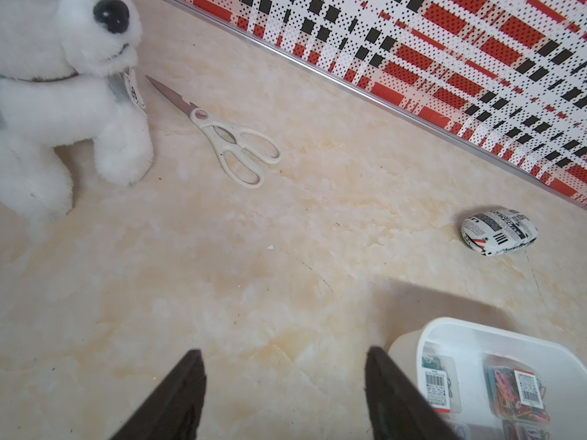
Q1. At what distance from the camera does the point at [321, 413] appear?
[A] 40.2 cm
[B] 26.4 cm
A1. [B] 26.4 cm

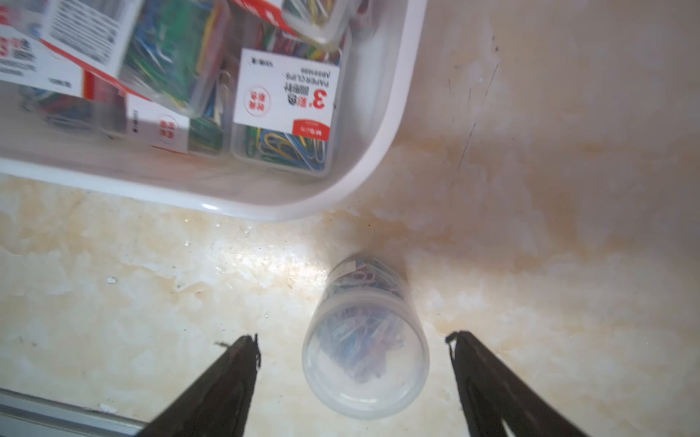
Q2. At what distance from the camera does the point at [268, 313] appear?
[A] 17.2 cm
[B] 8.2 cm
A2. [A] 17.2 cm

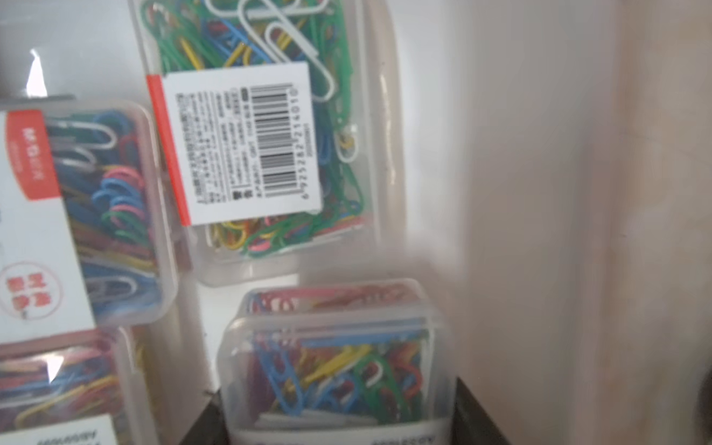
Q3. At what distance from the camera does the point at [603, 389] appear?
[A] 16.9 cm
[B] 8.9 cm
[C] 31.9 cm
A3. [A] 16.9 cm

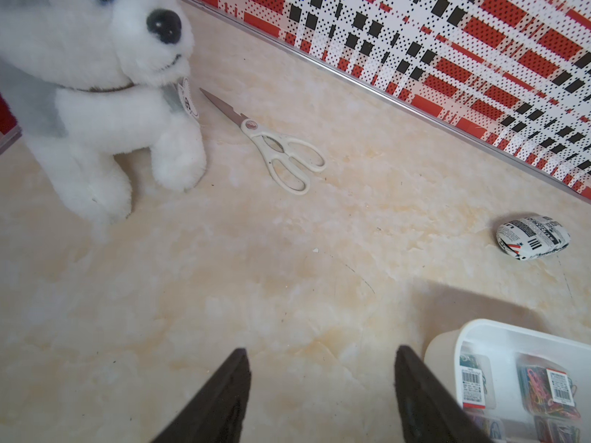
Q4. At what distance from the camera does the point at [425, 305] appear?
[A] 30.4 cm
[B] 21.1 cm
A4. [A] 30.4 cm

